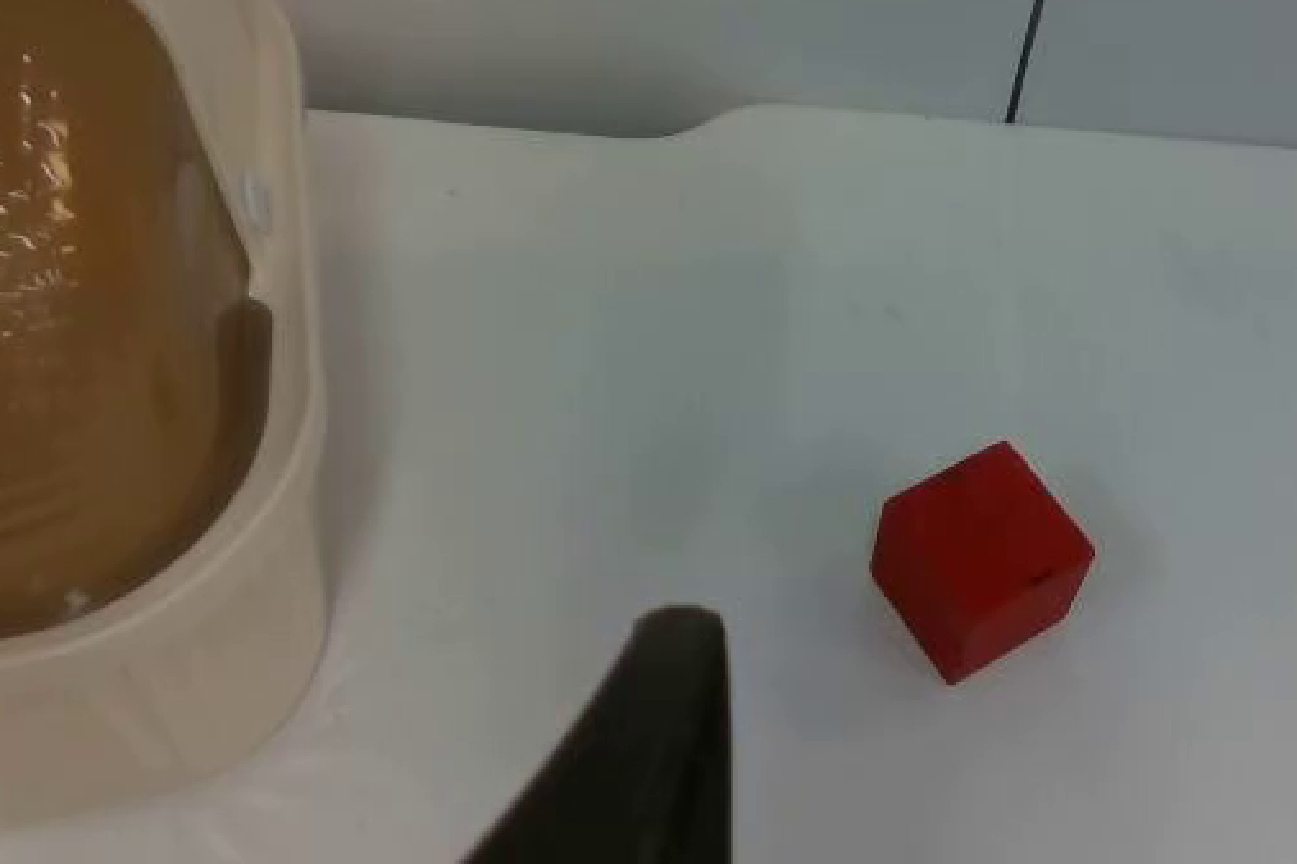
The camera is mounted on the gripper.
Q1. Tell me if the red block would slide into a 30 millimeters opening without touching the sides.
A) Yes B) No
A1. B

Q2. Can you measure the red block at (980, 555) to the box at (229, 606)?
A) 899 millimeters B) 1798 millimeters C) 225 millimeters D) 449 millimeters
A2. C

